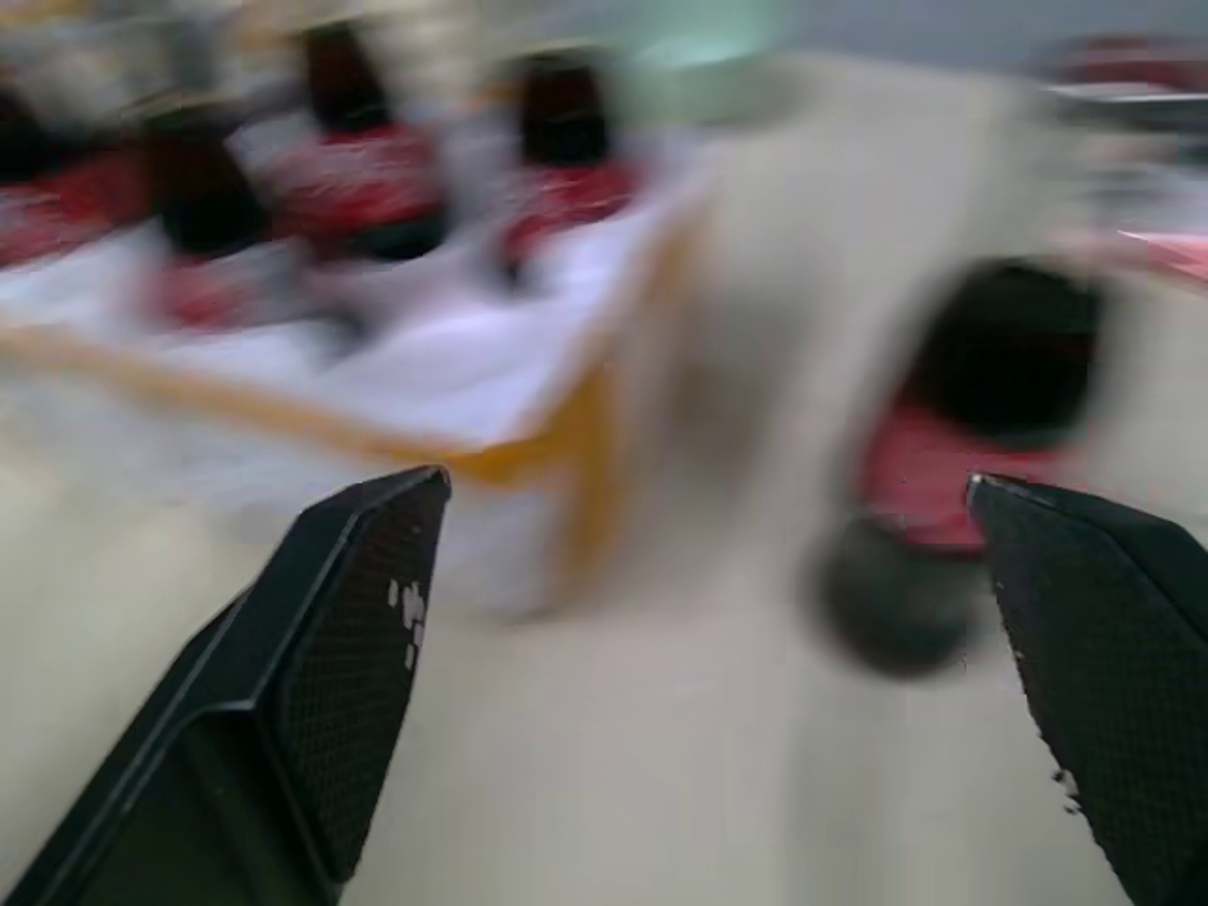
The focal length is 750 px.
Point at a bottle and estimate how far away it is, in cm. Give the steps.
Position in the image: (576, 180)
Endpoints: (520, 164), (634, 176)
Span in pixels = sqrt((634 - 520)**2 + (176 - 164)**2) = 115 px
Real span ~ 3.9 cm
Depth = focal length * real span / span in pixels = 750 * 3.9 / 115 = 25.4 cm
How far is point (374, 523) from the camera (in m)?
0.075
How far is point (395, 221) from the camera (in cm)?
25.7
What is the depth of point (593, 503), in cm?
24.4
